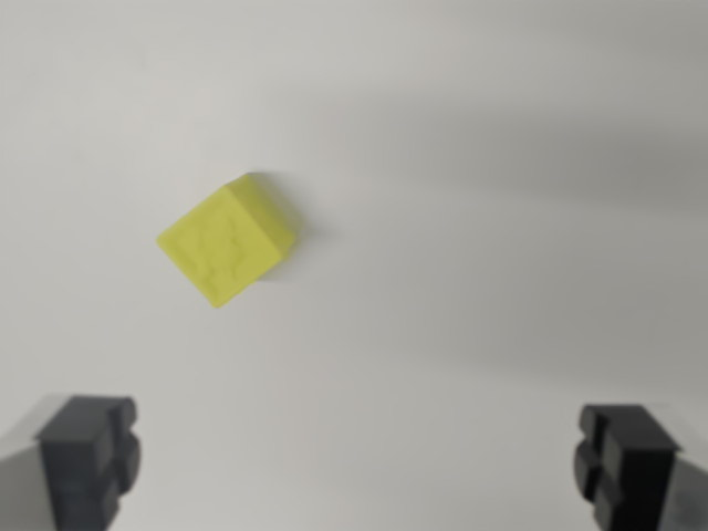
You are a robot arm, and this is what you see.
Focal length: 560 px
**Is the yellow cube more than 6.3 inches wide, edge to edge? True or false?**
false

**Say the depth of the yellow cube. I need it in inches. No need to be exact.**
The camera is 13 inches from the yellow cube.

